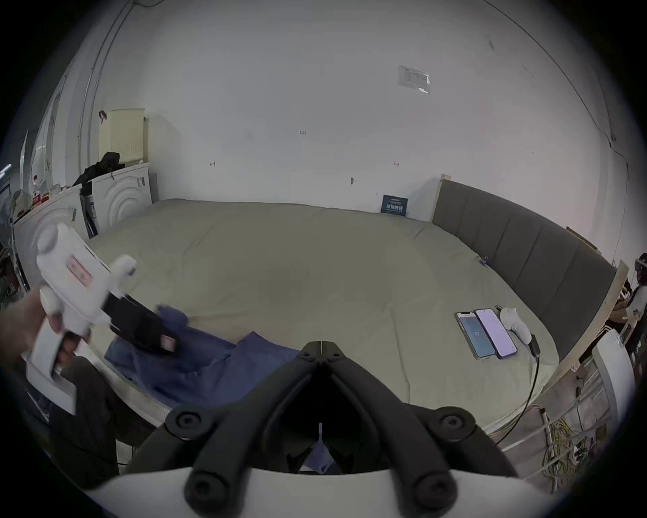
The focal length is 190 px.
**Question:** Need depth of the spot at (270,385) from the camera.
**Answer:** Close to 6.4 cm.

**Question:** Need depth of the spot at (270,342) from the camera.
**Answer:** Close to 30.6 cm.

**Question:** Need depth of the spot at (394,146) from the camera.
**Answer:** Close to 101.7 cm.

